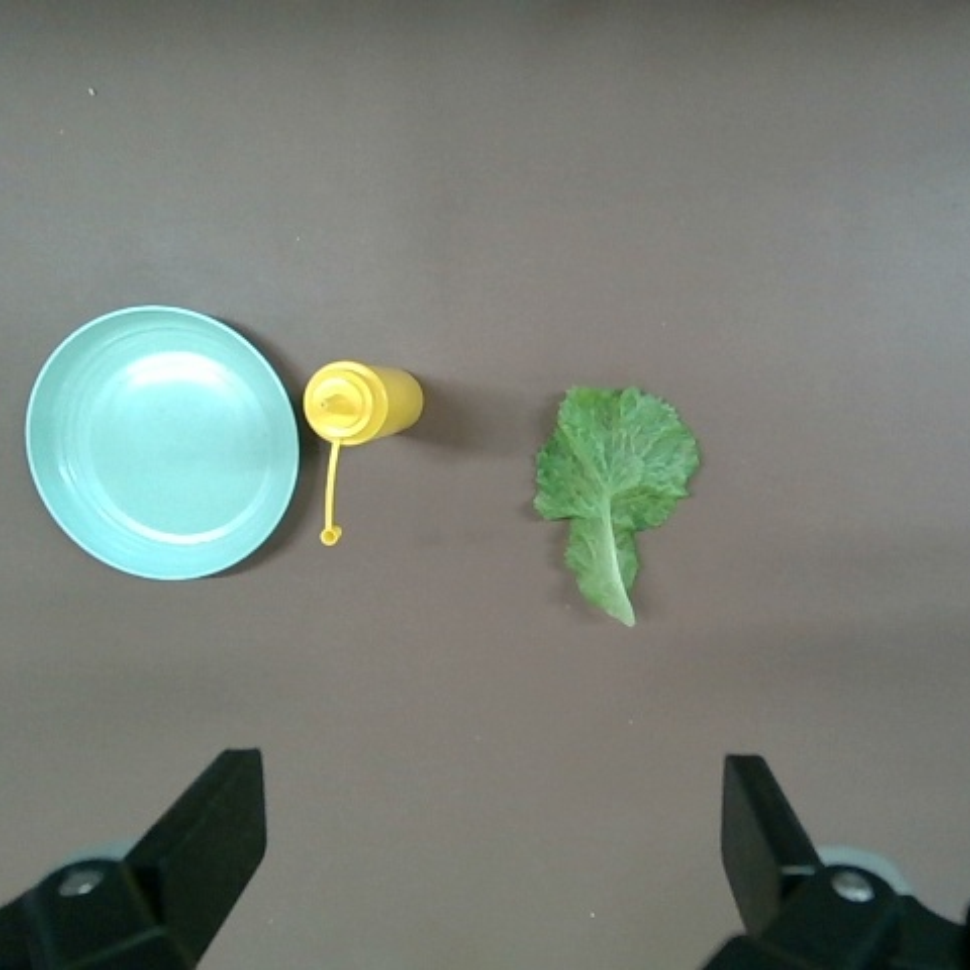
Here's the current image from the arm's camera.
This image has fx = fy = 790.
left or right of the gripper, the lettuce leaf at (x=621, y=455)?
right
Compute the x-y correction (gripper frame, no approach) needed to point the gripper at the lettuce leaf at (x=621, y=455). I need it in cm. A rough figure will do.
6 cm right and 4 cm up
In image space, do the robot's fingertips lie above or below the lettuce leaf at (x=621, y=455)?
below
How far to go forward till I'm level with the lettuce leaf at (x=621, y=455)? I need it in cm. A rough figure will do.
41 cm
